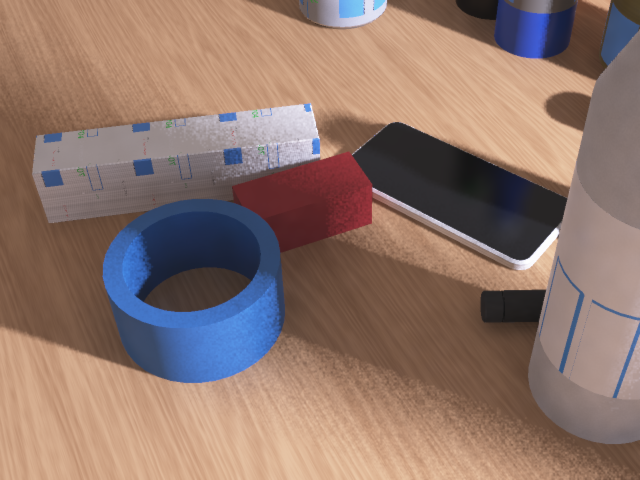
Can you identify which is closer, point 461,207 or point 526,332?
point 526,332

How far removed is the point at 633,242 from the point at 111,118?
1.380 ft

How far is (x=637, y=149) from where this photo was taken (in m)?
0.33

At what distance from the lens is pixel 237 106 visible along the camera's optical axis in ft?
2.18

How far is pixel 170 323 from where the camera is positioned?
0.46 metres

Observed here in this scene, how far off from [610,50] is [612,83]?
0.34 m

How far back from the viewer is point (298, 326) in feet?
1.69

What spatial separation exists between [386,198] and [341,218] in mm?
39

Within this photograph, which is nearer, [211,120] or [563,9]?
[211,120]

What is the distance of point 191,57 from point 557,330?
404 mm

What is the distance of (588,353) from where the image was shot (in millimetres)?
416

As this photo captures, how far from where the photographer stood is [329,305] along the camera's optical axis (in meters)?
0.53

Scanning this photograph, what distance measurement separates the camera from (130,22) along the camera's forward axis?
29.57 inches

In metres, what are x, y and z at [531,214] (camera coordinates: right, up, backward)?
(0.134, 0.016, -0.564)

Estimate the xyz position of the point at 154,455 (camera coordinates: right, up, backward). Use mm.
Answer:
(-85, -111, -459)

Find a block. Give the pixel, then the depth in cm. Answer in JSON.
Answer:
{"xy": [310, 200], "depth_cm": 54.2}

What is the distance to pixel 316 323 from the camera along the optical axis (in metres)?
0.52

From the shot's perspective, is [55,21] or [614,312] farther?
[55,21]
